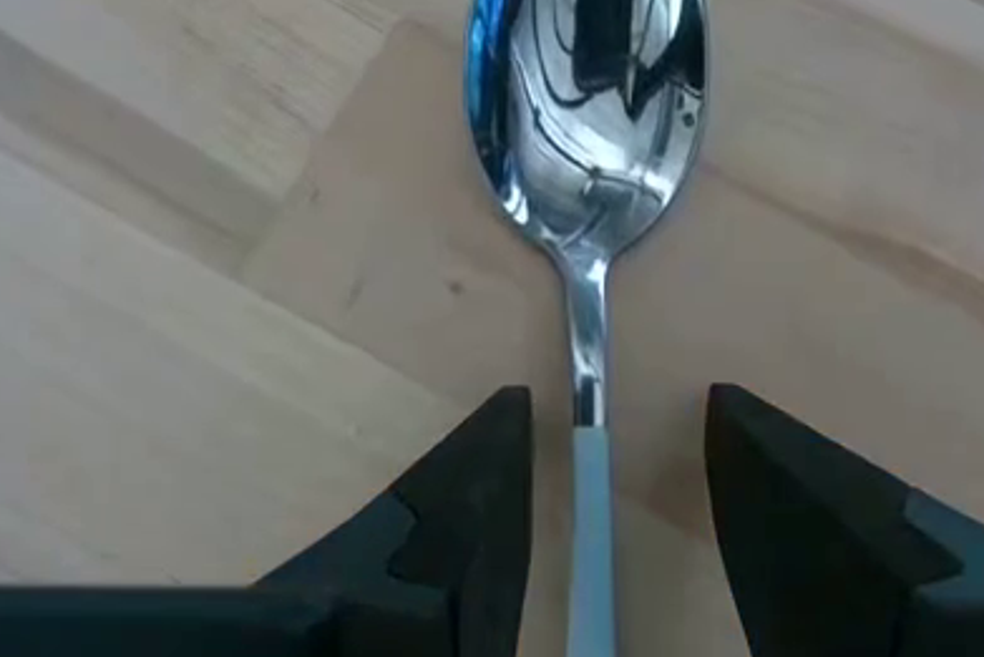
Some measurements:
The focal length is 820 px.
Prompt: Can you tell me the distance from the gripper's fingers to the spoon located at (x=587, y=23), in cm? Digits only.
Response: 5.4

